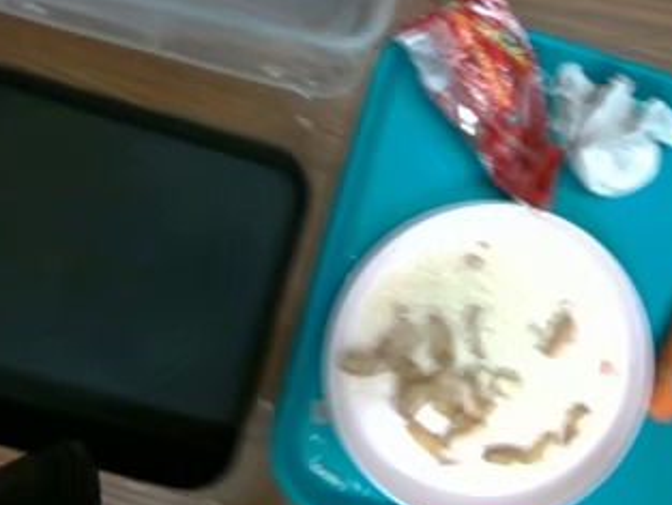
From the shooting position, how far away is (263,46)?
1.265ft

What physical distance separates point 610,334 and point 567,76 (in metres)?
0.152

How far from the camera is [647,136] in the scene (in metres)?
0.375

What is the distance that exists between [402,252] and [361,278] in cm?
2.8

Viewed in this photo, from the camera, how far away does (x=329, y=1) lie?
40.0 centimetres

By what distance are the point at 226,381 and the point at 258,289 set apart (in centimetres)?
5.6

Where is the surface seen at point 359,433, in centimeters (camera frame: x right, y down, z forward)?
(1.5, 10.2, 40.0)

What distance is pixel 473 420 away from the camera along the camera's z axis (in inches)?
15.63

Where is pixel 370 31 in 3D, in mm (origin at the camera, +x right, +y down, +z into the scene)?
(15, -96, 300)

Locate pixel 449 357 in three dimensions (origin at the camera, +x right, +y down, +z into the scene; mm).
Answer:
(65, 59, 390)

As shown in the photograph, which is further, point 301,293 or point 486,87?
point 301,293

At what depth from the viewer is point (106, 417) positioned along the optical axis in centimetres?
41.8

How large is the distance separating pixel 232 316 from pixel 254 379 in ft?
0.124

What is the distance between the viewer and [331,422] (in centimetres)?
41.2

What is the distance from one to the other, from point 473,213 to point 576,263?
6.8 cm

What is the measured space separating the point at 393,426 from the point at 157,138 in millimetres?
211

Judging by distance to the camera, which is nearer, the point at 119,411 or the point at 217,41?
the point at 217,41

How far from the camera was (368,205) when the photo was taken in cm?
40.5

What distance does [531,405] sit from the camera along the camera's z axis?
0.400 meters

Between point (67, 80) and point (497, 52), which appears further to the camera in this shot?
point (67, 80)

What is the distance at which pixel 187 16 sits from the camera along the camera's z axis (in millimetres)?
305
